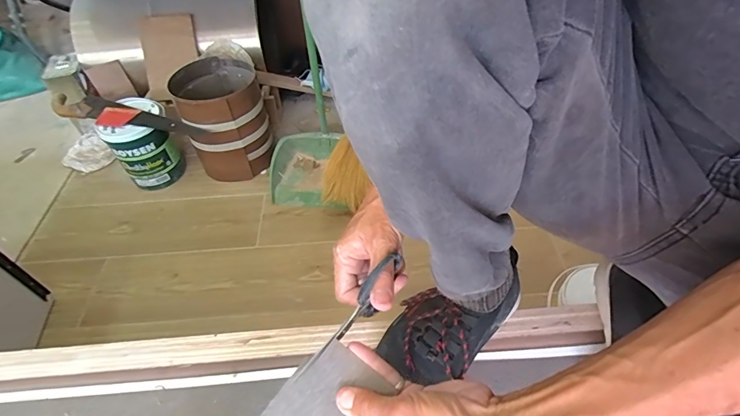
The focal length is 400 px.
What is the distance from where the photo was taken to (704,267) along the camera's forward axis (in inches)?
12.16

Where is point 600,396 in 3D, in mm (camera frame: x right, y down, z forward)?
(141, 115, 245)

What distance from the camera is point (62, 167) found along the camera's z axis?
1361mm

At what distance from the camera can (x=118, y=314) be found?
3.355ft

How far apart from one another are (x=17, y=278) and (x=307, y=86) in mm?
1024

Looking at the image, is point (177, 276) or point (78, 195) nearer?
point (177, 276)

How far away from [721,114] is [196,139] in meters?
1.192

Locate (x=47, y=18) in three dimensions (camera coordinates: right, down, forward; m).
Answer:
(-1.683, -0.987, 2.085)

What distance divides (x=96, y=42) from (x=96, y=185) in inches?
19.23

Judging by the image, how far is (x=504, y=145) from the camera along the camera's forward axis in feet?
0.707

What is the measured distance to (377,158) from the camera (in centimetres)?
22.1

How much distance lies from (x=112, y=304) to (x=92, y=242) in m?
0.229

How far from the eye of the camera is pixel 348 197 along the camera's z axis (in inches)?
43.60

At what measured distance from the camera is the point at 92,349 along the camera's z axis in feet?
1.658

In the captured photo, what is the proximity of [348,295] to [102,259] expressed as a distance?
1036 mm

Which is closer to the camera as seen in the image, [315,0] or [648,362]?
[315,0]

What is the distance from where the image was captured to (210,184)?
1317mm

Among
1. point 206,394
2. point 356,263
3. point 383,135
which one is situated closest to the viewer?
point 383,135

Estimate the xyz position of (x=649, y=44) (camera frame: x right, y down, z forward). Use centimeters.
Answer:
(15.7, -9.2, 22.5)

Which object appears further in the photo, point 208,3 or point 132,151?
point 208,3

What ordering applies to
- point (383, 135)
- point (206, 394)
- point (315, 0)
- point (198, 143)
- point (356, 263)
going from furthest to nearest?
1. point (198, 143)
2. point (206, 394)
3. point (356, 263)
4. point (383, 135)
5. point (315, 0)

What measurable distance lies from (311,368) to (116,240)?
107.7 cm

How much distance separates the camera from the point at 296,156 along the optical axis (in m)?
1.364
